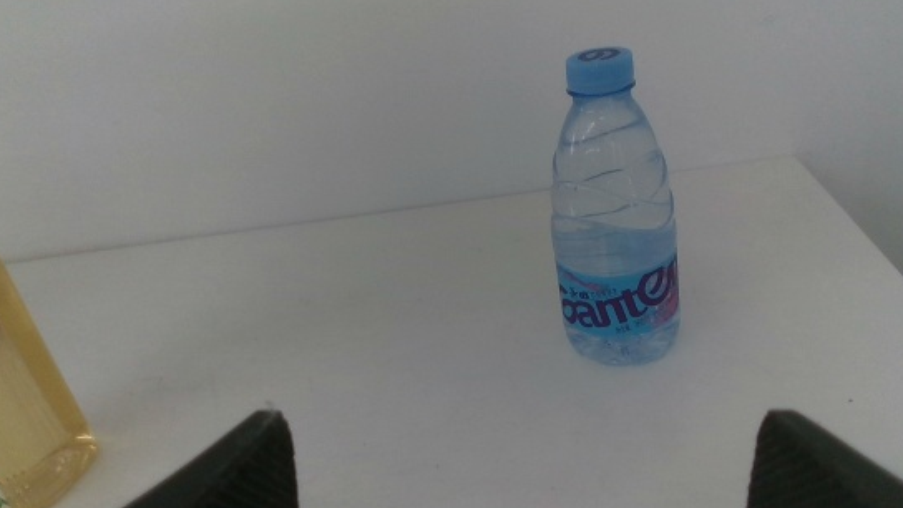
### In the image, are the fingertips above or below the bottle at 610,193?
In the image, the fingertips are below the bottle at 610,193.

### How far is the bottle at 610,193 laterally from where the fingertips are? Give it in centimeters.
Something like 5.6 cm right.

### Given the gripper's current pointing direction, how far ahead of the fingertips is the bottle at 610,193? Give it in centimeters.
25.8 cm or so.

